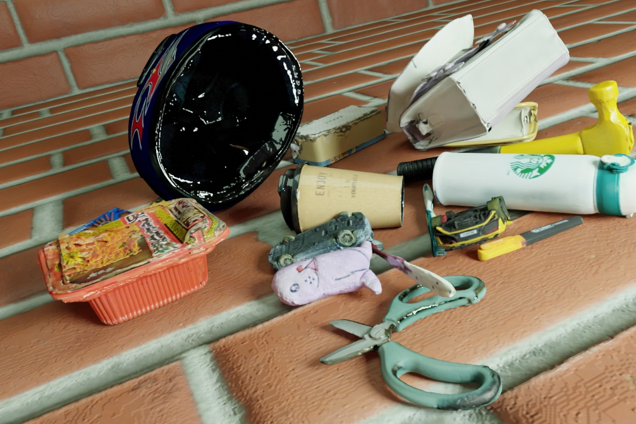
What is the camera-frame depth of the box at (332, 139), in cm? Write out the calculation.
Opposite edges: (291, 155), (383, 119)
Real size across the view ≈ 17.2 cm
Size in the image = √((383 - 291)² + (155 - 119)²) = 99 px
Focal length ≈ 580 px
Depth = focal length · real size / size in the image = 580 · 17.2 / 99 = 100.8 cm
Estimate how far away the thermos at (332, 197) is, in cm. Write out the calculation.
Opposite edges: (279, 198), (403, 198)
Real size across the view ≈ 14.9 cm
Size in the image = 403 - 279 = 124 px
Depth = focal length · real size / size in the image = 580 · 14.9 / 124 = 69.7 cm
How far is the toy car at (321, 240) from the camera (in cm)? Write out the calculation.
Opposite edges: (268, 256), (370, 225)
Real size across the view ≈ 11.9 cm
Size in the image = √((370 - 268)² + (256 - 225)²) = 107 px
Depth = focal length · real size / size in the image = 580 · 11.9 / 107 = 64.5 cm
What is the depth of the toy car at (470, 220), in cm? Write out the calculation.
Opposite edges: (434, 236), (508, 213)
Real size across the view ≈ 8.0 cm
Size in the image = √((508 - 434)² + (236 - 213)²) = 77 px
Depth = focal length · real size / size in the image = 580 · 8.0 / 77 = 60.3 cm
